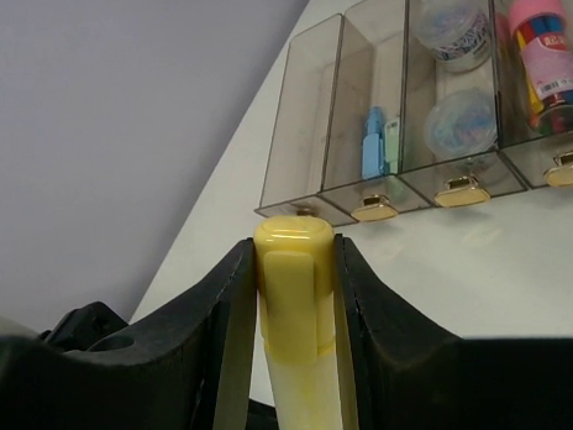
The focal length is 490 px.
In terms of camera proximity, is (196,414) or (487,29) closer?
(196,414)

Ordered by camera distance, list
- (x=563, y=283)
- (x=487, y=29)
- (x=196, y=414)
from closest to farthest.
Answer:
(x=196, y=414)
(x=563, y=283)
(x=487, y=29)

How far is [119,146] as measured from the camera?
2.061 feet

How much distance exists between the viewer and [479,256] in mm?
367

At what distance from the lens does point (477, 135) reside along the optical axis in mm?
357

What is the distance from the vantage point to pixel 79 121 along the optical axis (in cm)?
59.0

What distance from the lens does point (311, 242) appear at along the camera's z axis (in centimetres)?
13.9

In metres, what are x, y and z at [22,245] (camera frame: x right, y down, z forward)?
(-0.314, 0.035, 0.600)

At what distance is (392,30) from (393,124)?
0.14m

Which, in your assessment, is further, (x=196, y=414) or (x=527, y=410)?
(x=196, y=414)

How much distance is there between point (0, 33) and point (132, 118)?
6.53 inches

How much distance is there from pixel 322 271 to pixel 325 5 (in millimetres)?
600

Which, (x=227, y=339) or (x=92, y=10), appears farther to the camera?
(x=92, y=10)

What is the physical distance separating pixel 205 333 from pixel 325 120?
0.49 meters

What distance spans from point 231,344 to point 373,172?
1.239 ft

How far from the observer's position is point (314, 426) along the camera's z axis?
0.562 feet

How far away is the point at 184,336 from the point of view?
0.08 meters

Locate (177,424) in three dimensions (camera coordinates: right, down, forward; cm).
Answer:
(-1.4, 2.6, 6.3)

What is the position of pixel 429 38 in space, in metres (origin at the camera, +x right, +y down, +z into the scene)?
(0.129, -0.159, 0.425)

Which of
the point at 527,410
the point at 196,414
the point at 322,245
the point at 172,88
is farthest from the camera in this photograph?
the point at 172,88

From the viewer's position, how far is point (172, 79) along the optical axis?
639 millimetres

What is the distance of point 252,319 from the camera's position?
127 millimetres

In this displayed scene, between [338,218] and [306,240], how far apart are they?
324 millimetres
